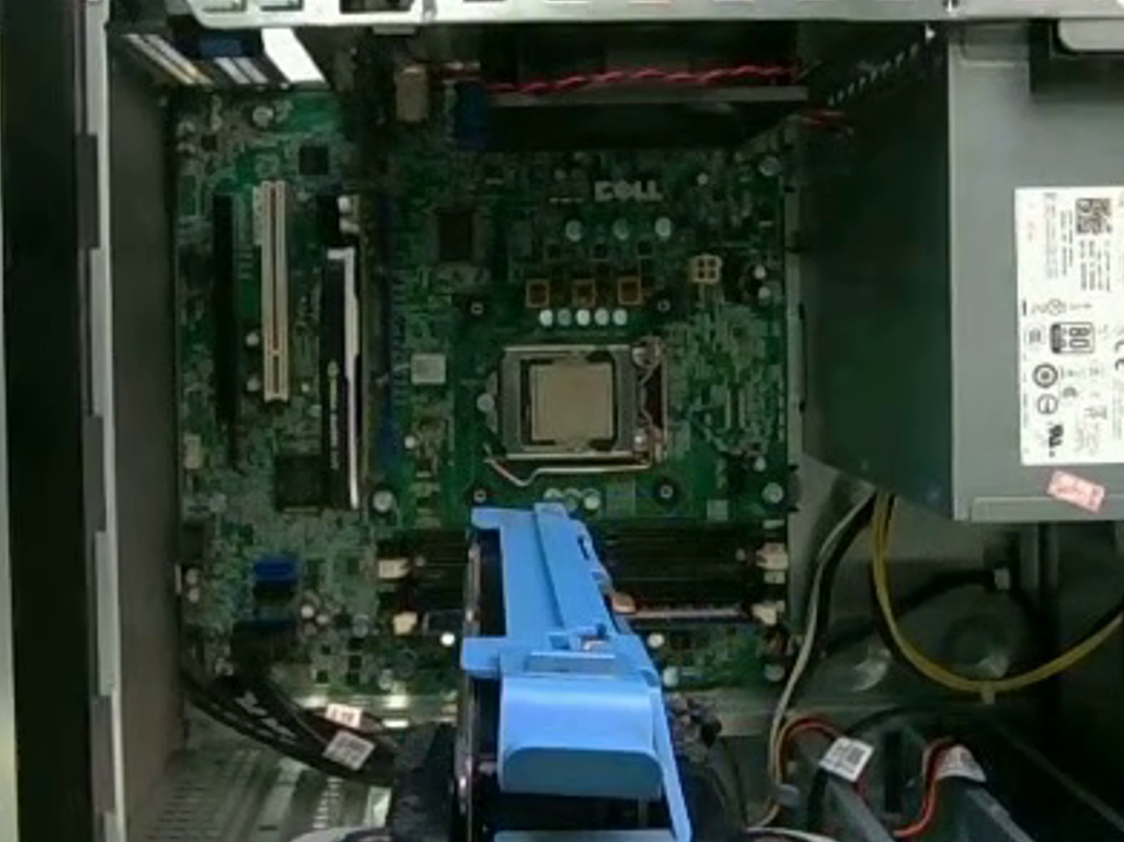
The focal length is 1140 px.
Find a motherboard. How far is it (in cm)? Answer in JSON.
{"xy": [444, 320], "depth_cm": 45.6}
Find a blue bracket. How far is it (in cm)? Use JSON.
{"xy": [584, 728], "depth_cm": 12.3}
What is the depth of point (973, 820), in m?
0.388
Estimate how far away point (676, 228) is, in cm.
45.6
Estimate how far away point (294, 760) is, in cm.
44.0
